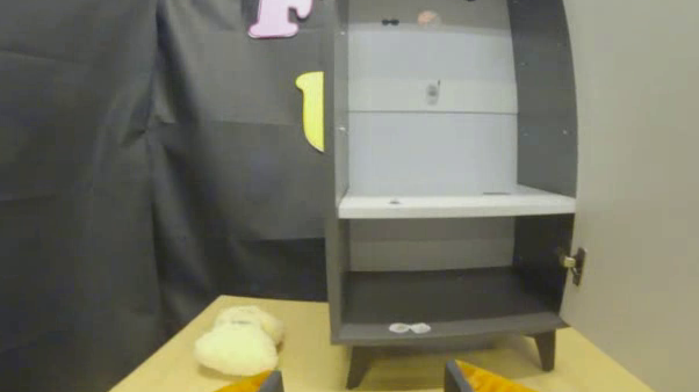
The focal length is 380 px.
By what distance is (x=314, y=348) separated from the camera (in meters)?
0.680

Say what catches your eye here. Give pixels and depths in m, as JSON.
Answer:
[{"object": "cream plush toy", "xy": [238, 342], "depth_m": 0.569}, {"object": "grey cabinet", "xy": [448, 115], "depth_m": 0.740}]

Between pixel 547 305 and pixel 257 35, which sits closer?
pixel 547 305

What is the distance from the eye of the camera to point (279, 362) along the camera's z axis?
625 millimetres

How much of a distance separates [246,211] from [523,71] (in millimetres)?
908

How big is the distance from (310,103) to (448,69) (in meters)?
0.574

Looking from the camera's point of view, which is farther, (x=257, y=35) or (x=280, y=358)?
(x=257, y=35)

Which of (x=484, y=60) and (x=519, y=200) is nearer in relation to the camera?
(x=519, y=200)

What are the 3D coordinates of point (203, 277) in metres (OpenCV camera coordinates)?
(-0.493, 0.320, 1.165)

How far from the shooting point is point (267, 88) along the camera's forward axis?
1.167 meters

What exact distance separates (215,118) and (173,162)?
0.217 m

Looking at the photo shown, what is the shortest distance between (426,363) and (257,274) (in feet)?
2.366

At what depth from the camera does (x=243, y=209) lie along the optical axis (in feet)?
3.762

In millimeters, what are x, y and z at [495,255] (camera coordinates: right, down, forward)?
(319, 152, 763)

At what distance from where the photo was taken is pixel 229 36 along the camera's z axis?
3.823 ft

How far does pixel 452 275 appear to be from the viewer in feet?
2.367

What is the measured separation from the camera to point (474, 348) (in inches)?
25.42

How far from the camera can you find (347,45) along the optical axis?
684 millimetres
